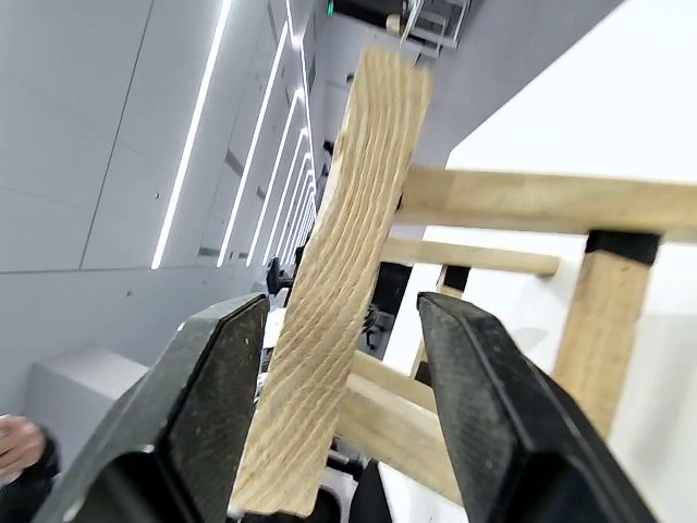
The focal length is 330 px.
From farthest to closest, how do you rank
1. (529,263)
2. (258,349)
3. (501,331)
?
(529,263) > (258,349) > (501,331)

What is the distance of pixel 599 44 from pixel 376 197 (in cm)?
45.3

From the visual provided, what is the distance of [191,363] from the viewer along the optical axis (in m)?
0.061

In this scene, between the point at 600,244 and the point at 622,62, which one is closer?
the point at 600,244

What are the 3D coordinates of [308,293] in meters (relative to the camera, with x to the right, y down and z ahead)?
(-0.012, 0.004, 0.104)

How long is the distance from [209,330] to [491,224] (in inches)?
4.11

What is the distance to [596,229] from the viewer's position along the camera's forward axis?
12.0cm

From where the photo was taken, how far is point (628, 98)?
1.017 feet

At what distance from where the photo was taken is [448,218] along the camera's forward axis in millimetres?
124

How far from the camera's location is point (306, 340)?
103 mm

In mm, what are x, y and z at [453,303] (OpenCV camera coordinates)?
(29, 6, 90)

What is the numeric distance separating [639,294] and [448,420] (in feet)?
0.310

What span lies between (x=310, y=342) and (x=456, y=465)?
51mm

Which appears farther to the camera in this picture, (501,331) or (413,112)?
(413,112)

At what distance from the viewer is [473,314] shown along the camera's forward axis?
0.247 feet

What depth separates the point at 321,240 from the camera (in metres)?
0.106

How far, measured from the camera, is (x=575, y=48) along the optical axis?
16.34 inches

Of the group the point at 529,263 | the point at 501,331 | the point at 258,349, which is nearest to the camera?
the point at 501,331

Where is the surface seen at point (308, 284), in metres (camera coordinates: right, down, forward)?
(-0.012, 0.001, 0.104)

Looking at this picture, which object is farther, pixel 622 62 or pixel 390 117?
pixel 622 62

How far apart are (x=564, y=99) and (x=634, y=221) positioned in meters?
0.401

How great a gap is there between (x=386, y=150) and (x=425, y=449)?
0.105 m

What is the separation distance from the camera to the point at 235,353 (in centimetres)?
7.9
